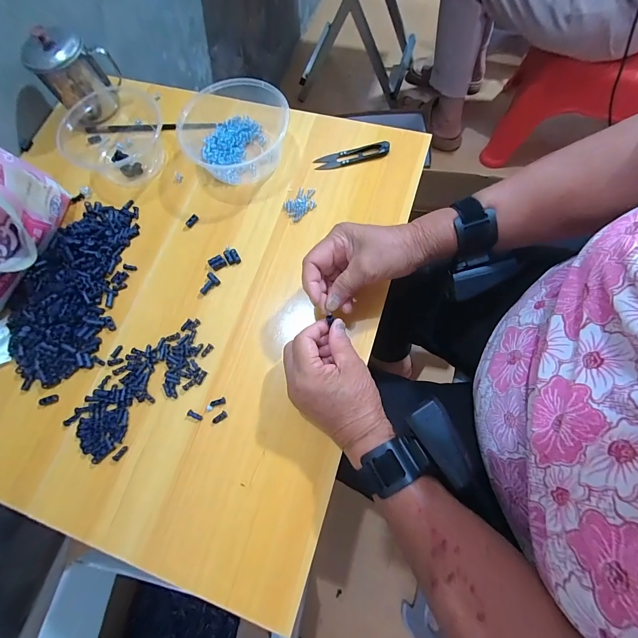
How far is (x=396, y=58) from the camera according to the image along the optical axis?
1.128 metres

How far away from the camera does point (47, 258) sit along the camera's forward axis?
0.401 metres

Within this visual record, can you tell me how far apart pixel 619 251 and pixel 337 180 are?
1.012ft

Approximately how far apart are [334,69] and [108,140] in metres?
0.935

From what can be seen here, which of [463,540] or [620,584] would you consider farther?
[463,540]

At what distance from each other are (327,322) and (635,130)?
0.303 m

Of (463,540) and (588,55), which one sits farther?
(588,55)

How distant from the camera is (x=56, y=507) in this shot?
0.323m

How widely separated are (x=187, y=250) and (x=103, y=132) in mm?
258

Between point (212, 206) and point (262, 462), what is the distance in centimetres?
33.1

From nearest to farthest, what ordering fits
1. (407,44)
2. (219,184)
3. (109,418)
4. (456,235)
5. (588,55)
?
(456,235)
(109,418)
(219,184)
(588,55)
(407,44)

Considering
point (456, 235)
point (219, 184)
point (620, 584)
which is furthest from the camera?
point (219, 184)

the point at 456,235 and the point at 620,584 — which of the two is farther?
the point at 456,235

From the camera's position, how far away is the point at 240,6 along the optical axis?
2.801 feet

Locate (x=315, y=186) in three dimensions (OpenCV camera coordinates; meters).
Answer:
(-0.005, -0.178, 0.413)

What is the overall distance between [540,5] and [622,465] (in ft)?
2.993

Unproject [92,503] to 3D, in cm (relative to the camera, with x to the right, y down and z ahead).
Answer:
(-23.6, 19.2, 32.1)

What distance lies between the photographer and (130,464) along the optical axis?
332 millimetres

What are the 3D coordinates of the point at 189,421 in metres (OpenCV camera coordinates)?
(-0.143, 0.113, 0.340)

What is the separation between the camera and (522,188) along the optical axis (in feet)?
0.901

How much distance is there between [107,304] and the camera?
386mm

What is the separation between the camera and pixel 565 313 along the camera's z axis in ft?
0.750

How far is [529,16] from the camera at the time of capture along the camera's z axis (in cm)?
65.8
